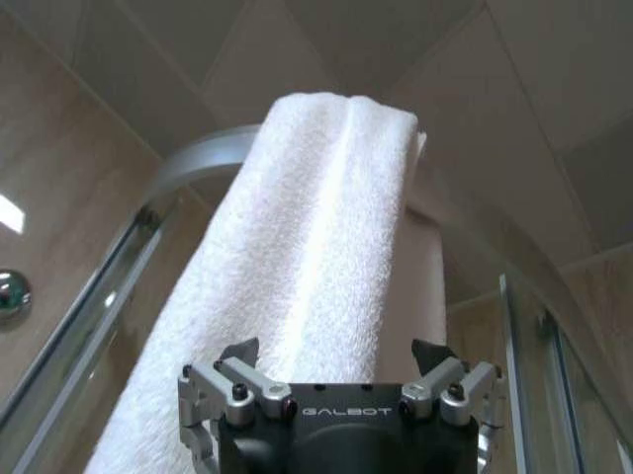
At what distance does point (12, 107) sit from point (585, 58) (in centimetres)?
133.2

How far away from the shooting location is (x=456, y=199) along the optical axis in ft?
1.322

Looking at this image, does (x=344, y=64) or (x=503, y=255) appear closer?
(x=503, y=255)

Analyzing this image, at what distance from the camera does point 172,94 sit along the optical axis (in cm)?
87.3

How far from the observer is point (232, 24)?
71.8cm

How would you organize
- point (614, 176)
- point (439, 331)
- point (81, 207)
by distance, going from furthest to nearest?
point (81, 207) → point (614, 176) → point (439, 331)

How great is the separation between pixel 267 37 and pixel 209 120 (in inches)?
10.79

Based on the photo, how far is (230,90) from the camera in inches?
32.13

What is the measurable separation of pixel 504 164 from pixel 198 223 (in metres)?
0.894

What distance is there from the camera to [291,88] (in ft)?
2.529

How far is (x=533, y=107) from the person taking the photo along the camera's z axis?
0.650 meters

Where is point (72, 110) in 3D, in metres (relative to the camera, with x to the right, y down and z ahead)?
(-0.742, -0.296, 0.954)

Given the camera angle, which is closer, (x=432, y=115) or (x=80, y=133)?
(x=432, y=115)

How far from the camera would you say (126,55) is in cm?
84.7

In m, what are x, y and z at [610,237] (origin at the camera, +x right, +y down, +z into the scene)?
(0.683, -0.008, 0.762)

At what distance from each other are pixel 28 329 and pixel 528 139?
46.45 inches

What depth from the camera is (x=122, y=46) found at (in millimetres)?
834
